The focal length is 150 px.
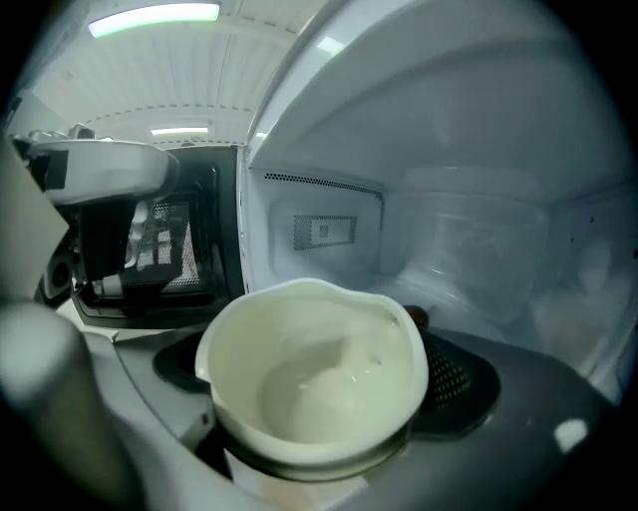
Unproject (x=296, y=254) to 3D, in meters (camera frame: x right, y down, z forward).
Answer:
(-0.032, 0.002, 0.239)

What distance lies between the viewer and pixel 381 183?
23.2 centimetres

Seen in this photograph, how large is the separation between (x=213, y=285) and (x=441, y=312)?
1.059ft

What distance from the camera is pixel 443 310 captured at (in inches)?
7.09

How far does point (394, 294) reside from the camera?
23.2cm

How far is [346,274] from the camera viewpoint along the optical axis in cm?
29.3

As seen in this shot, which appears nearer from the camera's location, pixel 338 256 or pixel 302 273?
pixel 302 273

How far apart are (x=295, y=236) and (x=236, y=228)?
0.294 ft

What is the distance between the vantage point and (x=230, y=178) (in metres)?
0.15

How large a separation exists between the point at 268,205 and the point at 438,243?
0.28 metres

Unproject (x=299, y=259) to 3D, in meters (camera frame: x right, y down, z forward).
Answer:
(-0.028, 0.011, 0.243)

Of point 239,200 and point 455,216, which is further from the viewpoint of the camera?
point 455,216

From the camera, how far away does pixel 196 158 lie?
0.13 m

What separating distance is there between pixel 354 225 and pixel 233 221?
21.6 centimetres

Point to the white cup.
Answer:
(313, 379)

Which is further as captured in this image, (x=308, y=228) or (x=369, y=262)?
(x=369, y=262)

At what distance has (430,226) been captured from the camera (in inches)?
8.91

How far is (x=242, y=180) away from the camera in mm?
152
